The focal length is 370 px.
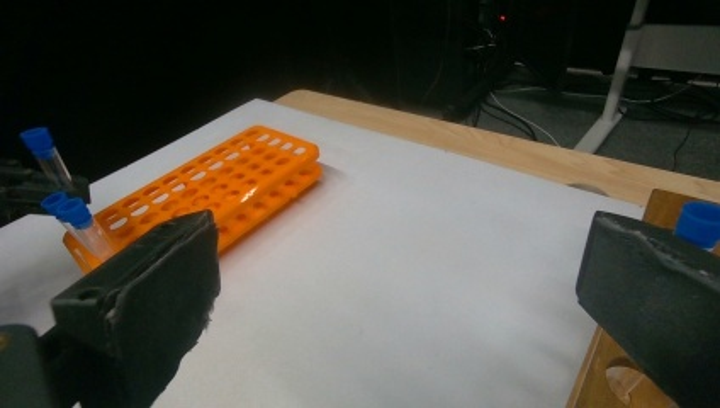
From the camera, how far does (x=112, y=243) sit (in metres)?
0.331

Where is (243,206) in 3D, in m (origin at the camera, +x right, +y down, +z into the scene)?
(-0.112, 0.003, 0.358)

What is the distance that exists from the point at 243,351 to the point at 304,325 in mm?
49

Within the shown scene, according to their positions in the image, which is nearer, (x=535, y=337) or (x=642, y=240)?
(x=642, y=240)

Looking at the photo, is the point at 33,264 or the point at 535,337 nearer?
the point at 535,337

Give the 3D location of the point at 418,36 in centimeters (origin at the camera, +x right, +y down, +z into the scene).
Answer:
(24.1, -67.6, 149.2)

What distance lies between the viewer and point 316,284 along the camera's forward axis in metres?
0.320

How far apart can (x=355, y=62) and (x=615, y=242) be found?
5.587 ft

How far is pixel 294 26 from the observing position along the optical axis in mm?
1549

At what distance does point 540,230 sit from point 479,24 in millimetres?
1748

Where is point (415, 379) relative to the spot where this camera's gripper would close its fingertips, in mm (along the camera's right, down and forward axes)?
(28, 110, 131)

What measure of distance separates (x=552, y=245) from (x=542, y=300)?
0.195 ft

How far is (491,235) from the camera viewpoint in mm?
332

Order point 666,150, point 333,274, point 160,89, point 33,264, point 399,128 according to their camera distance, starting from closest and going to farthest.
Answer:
point 333,274
point 33,264
point 399,128
point 160,89
point 666,150

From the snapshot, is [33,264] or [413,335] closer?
[413,335]

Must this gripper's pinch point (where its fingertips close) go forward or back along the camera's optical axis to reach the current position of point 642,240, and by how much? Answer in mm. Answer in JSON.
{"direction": "back", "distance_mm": 44}

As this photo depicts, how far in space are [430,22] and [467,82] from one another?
39.2 centimetres

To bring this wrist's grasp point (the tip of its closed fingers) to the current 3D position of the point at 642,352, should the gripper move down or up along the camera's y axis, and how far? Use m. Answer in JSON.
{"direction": "down", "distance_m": 0.022}

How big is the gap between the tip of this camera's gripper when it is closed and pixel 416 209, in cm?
26.6

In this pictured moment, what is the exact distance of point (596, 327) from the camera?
24.9cm

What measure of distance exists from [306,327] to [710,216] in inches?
9.79

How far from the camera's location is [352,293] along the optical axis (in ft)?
1.007

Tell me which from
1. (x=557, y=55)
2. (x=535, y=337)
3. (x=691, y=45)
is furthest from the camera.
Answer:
(x=557, y=55)

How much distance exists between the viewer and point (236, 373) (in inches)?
10.53

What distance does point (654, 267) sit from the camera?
6.6 cm

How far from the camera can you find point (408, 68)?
1584 mm

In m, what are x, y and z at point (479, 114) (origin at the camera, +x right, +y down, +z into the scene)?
(0.582, -0.427, 1.780)
